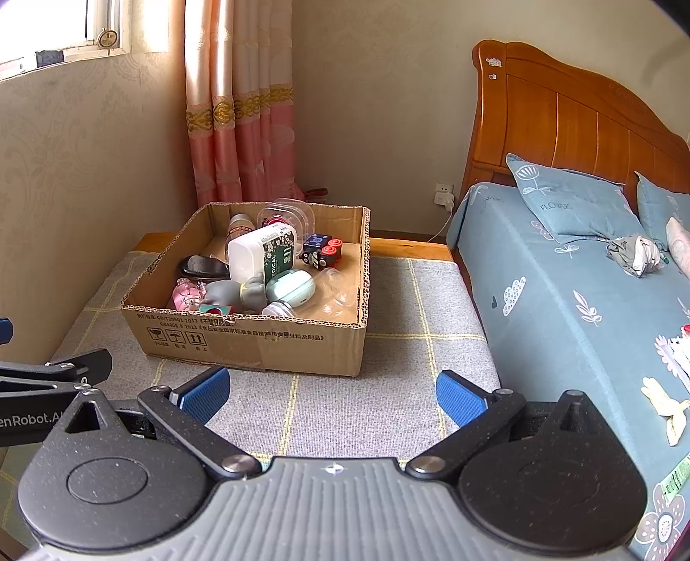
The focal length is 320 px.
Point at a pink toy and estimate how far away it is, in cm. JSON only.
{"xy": [186, 296], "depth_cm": 34.8}
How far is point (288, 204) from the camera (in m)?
0.433
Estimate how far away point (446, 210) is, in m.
1.366
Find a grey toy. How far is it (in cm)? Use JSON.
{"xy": [232, 294], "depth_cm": 33.6}
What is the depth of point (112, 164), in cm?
42.9
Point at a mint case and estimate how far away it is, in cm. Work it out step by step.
Position in the image: (289, 286)
Endpoints: (268, 301), (313, 278)
Size in the image = √((313 - 268)² + (301 - 278)²) = 51 px
True size ≈ 6.0 cm
Distance = focal length · true size / size in the image = 320 · 6.0 / 51 = 37.6 cm
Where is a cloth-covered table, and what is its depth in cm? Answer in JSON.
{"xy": [431, 311], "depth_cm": 40.8}
